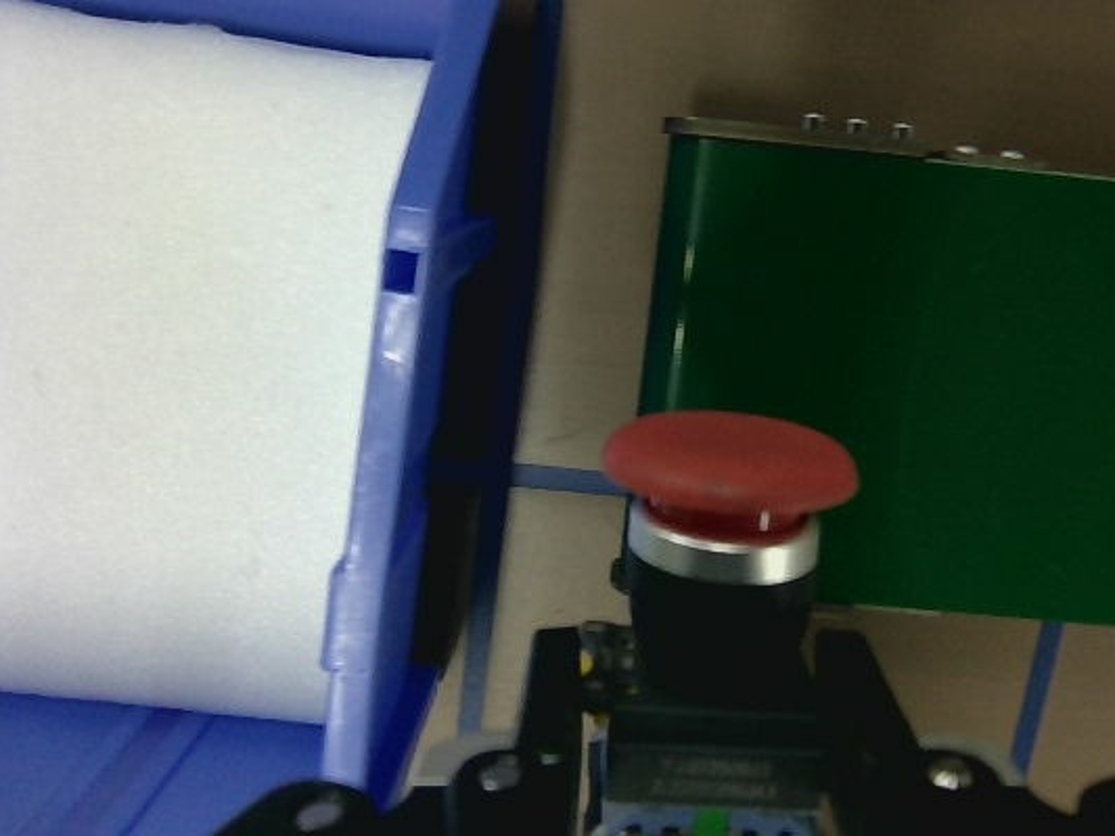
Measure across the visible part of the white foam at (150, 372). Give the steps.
True span: about 25.3 cm
Opposite edges: (106, 697), (197, 26)
Span in the image = sqrt((197 - 106)^2 + (697 - 26)^2) = 677 px
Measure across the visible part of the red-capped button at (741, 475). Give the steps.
True span: about 3.9 cm
Opposite edges: (603, 458), (856, 490)
Span in the image = sqrt((856 - 603)^2 + (490 - 458)^2) = 255 px
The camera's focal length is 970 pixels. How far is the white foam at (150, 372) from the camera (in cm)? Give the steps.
Distance from the camera = focal length * true span / span in the image = 970 * 25.3 / 677 = 36.2 cm
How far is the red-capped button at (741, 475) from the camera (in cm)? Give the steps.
Distance from the camera = focal length * true span / span in the image = 970 * 3.9 / 255 = 14.8 cm
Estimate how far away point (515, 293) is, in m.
0.374
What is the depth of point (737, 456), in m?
0.143
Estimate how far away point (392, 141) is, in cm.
33.3
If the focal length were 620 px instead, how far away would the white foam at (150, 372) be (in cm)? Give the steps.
Distance from the camera = focal length * true span / span in the image = 620 * 25.3 / 677 = 23.2 cm
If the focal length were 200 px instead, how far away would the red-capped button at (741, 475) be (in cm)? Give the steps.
Distance from the camera = focal length * true span / span in the image = 200 * 3.9 / 255 = 3.1 cm
